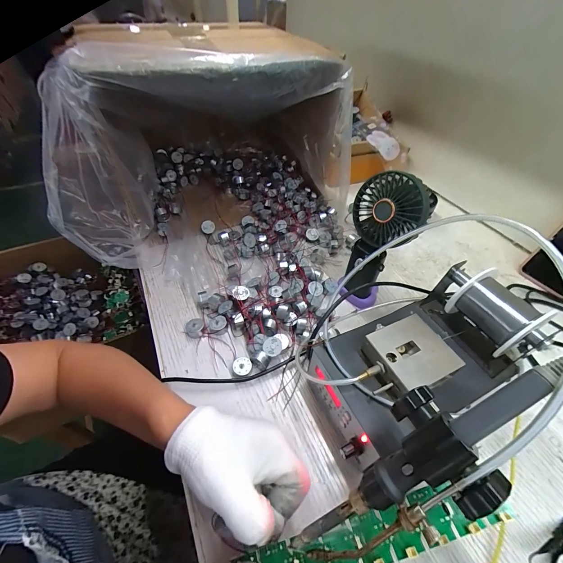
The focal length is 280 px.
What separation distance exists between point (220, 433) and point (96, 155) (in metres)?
0.360

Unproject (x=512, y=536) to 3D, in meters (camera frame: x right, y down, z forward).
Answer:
(0.203, 0.224, 0.247)

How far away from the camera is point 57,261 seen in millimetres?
616

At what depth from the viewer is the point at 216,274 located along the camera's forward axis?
45.1 cm

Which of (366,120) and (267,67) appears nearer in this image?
(267,67)

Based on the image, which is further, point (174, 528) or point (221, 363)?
point (174, 528)

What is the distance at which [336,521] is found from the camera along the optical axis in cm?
17.7

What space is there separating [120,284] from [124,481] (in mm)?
336

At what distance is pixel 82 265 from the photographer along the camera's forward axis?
24.82 inches

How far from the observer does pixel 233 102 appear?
0.377 m

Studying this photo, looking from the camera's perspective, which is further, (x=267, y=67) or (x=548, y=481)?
(x=267, y=67)

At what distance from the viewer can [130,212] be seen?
427mm

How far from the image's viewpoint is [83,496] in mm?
367

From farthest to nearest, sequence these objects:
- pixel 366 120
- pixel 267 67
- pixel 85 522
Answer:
1. pixel 366 120
2. pixel 267 67
3. pixel 85 522

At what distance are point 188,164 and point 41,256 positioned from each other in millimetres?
373

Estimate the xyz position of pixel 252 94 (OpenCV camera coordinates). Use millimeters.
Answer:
(-38, -246, 370)

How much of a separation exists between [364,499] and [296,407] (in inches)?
6.01

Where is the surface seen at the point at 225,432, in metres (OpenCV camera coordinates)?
(-0.044, 0.118, 0.220)

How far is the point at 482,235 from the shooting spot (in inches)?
20.94

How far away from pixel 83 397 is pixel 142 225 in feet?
0.862

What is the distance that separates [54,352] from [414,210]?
420 millimetres

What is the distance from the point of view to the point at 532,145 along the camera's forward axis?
512 millimetres

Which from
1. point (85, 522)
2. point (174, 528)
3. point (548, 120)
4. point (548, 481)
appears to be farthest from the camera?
point (548, 120)
